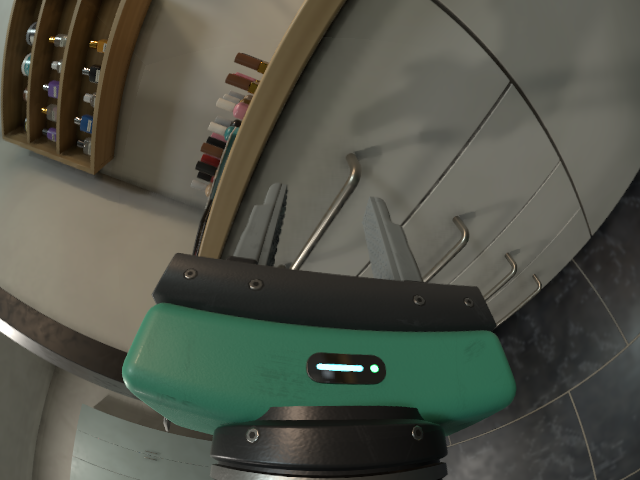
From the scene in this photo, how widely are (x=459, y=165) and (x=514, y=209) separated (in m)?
0.136

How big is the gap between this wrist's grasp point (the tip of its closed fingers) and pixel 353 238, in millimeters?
140

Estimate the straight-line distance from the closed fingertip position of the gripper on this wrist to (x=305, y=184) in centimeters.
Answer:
9.0

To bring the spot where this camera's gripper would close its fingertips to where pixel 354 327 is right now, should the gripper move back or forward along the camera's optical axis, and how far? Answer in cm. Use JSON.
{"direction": "back", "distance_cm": 9.6}

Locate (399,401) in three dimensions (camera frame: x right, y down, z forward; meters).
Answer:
(0.018, 0.037, 0.049)

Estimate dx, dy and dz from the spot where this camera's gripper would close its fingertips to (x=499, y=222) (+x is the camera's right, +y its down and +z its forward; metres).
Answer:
(0.248, -0.001, 0.138)

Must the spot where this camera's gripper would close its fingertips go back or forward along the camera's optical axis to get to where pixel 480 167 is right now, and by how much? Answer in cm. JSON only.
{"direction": "forward", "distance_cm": 8.1}

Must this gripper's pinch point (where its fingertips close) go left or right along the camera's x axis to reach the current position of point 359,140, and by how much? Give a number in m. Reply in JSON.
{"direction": "right", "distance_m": 0.032}

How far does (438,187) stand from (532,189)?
164 millimetres

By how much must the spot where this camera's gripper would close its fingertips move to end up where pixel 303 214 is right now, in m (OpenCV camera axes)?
(-0.021, -0.003, 0.106)

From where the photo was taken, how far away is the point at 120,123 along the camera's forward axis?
526mm

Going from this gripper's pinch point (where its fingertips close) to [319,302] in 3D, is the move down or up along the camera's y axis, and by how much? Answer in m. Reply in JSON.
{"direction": "down", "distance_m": 0.041}

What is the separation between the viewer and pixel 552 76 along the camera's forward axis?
6.44 inches

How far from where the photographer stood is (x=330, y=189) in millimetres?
252

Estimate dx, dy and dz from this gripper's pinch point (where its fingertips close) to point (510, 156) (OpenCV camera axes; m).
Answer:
(0.220, -0.075, 0.071)

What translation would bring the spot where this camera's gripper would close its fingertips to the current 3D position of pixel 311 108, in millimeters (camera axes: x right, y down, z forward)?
(-11, -87, 34)

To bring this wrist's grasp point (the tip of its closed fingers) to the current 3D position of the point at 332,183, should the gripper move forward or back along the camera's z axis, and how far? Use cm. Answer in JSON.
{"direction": "forward", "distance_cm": 8.4}

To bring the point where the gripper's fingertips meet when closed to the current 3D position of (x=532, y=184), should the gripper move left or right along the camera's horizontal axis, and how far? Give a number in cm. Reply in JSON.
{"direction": "right", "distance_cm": 28.5}

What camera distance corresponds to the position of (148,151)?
60.0 cm

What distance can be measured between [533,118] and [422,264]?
245 mm
